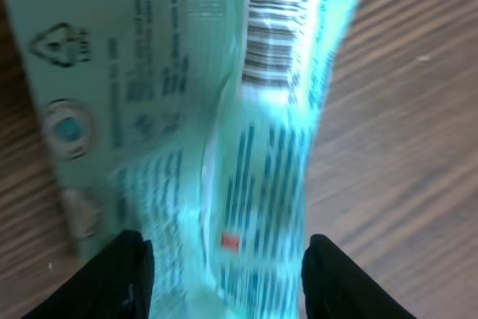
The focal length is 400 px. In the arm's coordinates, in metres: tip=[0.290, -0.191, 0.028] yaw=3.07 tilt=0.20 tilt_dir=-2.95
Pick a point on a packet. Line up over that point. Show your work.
Packet: at (187, 112)
Where the gripper would land: (214, 233)
Error right in the image ≈ -0.006 m
Error up in the image ≈ 0.033 m
Image right, in the arm's axes = (cos(yaw), sin(yaw)) = (cos(3.07), sin(3.07)) = (-0.997, 0.072)
Image up, in the arm's axes = (-sin(yaw), cos(yaw)) = (-0.072, -0.997)
Move = error right × image right + error up × image up = -0.006 × (-0.997, 0.072) + 0.033 × (-0.072, -0.997) = (0.004, -0.033) m
Goal = tip + move = (0.290, -0.191) + (0.004, -0.033) = (0.294, -0.224) m
Length of the move = √(0.004² + (-0.033)²) = 0.033 m
Lined up already (within 0.02 m)? 0.033 ≥ 0.02, so no
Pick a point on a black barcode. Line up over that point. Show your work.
Black barcode: at (274, 29)
Where the gripper would land: (214, 233)
Error right in the image ≈ 0.012 m
Error up in the image ≈ 0.051 m
Image right, in the arm's axes = (cos(yaw), sin(yaw)) = (cos(3.07), sin(3.07)) = (-0.997, 0.072)
Image up, in the arm's axes = (-sin(yaw), cos(yaw)) = (-0.072, -0.997)
Move = error right × image right + error up × image up = 0.012 × (-0.997, 0.072) + 0.051 × (-0.072, -0.997) = (-0.016, -0.050) m
Goal = tip + move = (0.290, -0.191) + (-0.016, -0.050) = (0.274, -0.241) m
Length of the move = √((-0.016)² + (-0.050)²) = 0.052 m
Lined up already (within 0.02 m)? 0.052 ≥ 0.02, so no
